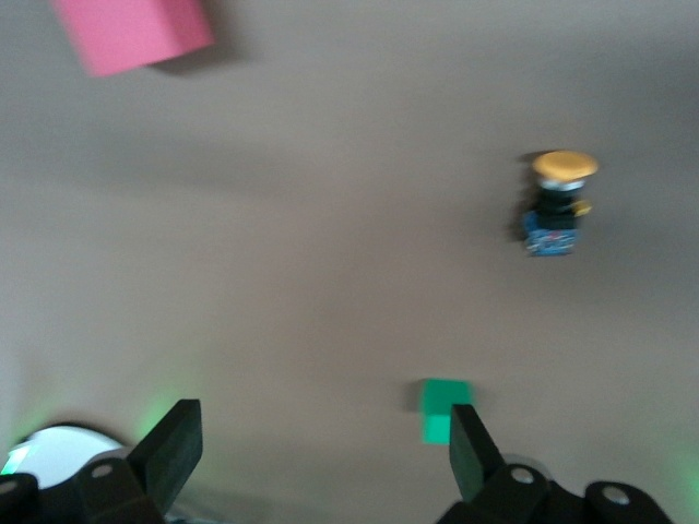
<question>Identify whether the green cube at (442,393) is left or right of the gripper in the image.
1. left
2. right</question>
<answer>2.</answer>
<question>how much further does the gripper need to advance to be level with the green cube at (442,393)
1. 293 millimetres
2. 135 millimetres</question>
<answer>1.</answer>
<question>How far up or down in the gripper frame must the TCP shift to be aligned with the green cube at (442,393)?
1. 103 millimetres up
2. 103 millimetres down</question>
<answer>2.</answer>
